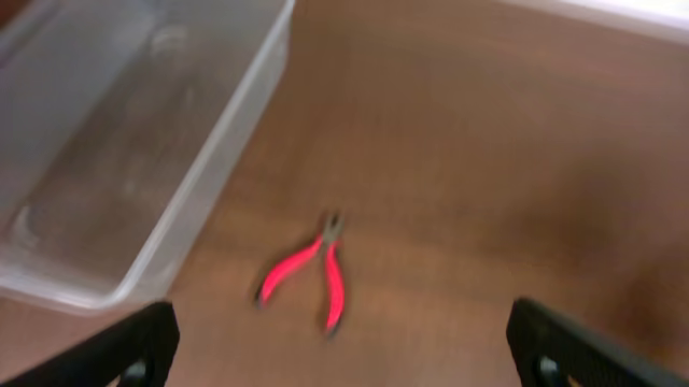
Compute the x-y correction (end-effector frame, no approach) needed to point the gripper at the container at 140,79. Give it in centimetres. Tell me briefly. Roughly 22.6 cm to the left and 1.8 cm up.
How far forward of the tool tip is the container at 140,79, along the tool axis? Give it in centimetres. Answer in a sentence. I'd say 32.8 cm.
